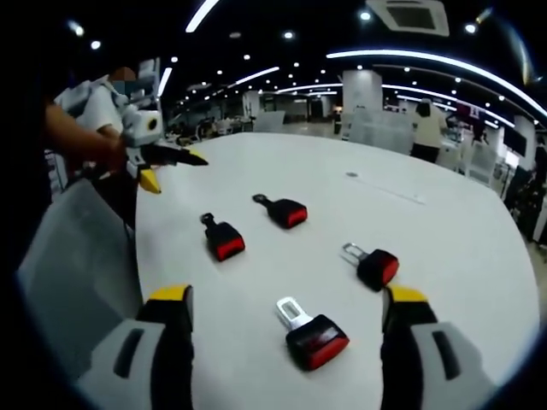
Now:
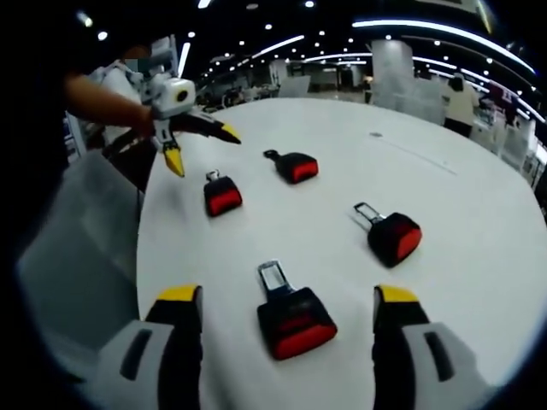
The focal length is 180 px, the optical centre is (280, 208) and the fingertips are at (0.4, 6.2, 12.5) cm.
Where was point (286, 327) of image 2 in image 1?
[311, 345]
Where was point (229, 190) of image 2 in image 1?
[233, 238]
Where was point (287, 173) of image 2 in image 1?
[280, 219]
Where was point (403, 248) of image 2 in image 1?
[386, 275]
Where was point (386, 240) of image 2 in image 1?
[373, 271]
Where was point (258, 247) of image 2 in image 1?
[267, 286]
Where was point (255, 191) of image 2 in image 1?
[252, 236]
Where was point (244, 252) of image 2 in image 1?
[257, 293]
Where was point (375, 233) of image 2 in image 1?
[363, 267]
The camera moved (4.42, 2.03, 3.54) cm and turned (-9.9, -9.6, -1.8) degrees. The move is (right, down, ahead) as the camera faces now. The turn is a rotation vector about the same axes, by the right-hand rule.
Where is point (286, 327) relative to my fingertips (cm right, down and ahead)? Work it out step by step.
In image 1: (311, 345)
Lens distortion: too large to triangulate
Estimated depth ≈ 10.1 cm
Right of the camera ≈ 0.4 cm
Down from the camera ≈ 7.9 cm
Offset = (right, down, depth) - fingertips = (0.4, 7.9, 10.1) - (0.4, 6.2, 12.5) = (0.0, 1.7, -2.4) cm
Would closing now pinch that exact spot? maybe
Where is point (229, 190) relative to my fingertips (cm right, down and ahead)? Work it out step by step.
In image 1: (233, 238)
Lens distortion: small
Corrected for the turn = (233, 238) rotated by (9.9, 9.6, 1.8) degrees = (264, 205)
Parallax in x = 264 - 229 = 35 px
Pixels from centre = 264 - 280 = -16 px
Depth = (focal length · move right - pixels from centre · move ahead) / parallax = (180 · 4.42 - (-16) · 3.54) / 35 = (795.6 - (-56.64)) / 35 = 852.24 / 35 = 24.3 cm
Right of the camera ≈ -7.1 cm
Down from the camera ≈ -2.5 cm
Offset = (right, down, depth) - fingertips = (-7.1, -2.5, 24.3) - (0.4, 6.2, 12.5) = (-7.5, -8.7, 11.8) cm
Would closing now pinch that exact spot? no
